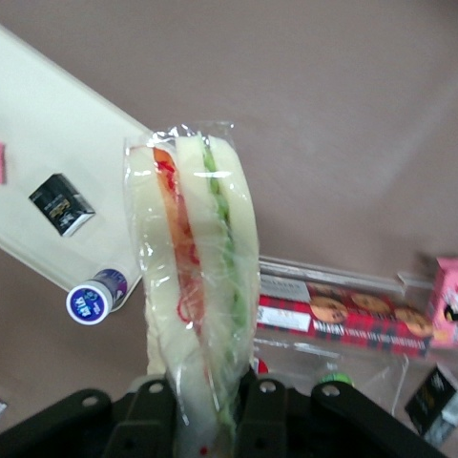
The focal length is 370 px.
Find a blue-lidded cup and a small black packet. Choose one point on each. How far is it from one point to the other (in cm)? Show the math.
Blue-lidded cup: pixel (93, 298), depth: about 46.3 cm
Small black packet: pixel (62, 203), depth: about 49.9 cm
Gap in the image plane: about 13.5 cm
Depth gap = 49.9 - 46.3 = 3.6 cm
Straight-line distance = sqrt(gap in the image plane^2 + depth gap^2) = sqrt(13.5^2 + 3.6^2) = 14.0 cm
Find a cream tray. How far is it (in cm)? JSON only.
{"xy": [44, 123], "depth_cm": 50.9}
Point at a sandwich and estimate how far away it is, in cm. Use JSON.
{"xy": [197, 276], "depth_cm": 12.9}
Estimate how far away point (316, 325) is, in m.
0.427
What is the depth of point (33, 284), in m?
0.552
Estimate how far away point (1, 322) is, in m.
0.565
